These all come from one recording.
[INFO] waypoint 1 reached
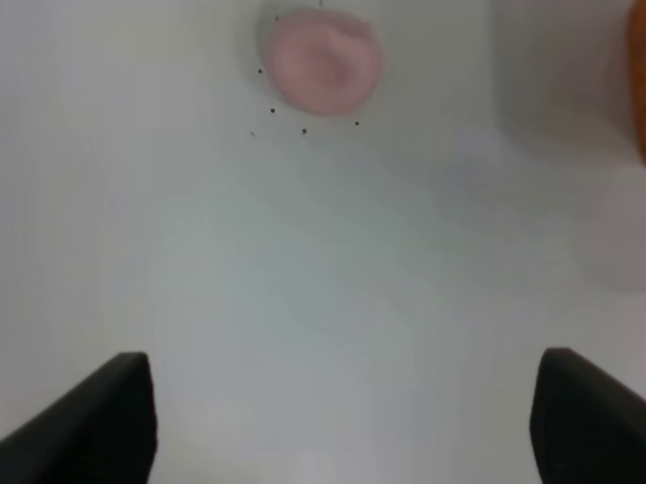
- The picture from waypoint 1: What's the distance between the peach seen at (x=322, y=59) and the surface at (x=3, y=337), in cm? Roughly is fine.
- 26 cm.
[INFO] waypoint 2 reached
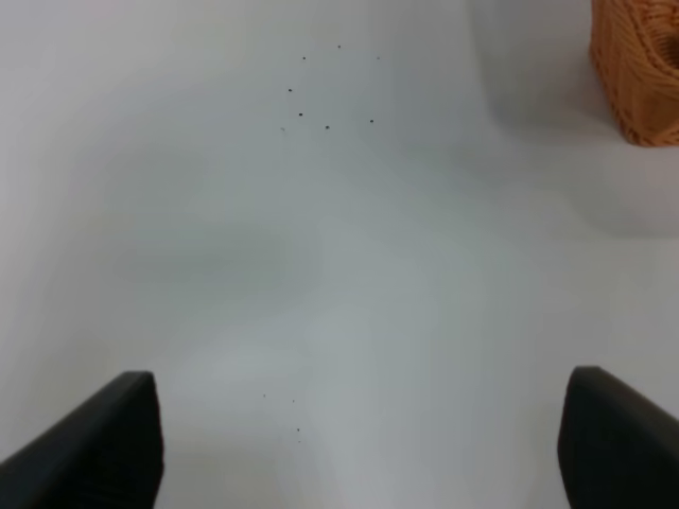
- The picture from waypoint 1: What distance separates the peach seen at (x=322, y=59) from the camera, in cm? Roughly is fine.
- 40 cm.
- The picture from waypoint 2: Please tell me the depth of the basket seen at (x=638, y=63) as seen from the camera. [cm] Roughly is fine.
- 40 cm.
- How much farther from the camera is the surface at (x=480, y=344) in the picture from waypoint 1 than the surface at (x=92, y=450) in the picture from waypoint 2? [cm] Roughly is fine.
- 30 cm.
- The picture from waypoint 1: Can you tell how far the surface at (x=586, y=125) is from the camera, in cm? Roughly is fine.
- 42 cm.
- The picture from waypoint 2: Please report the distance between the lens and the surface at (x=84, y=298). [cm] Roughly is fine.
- 40 cm.
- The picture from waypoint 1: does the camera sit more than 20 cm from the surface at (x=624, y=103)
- Yep.
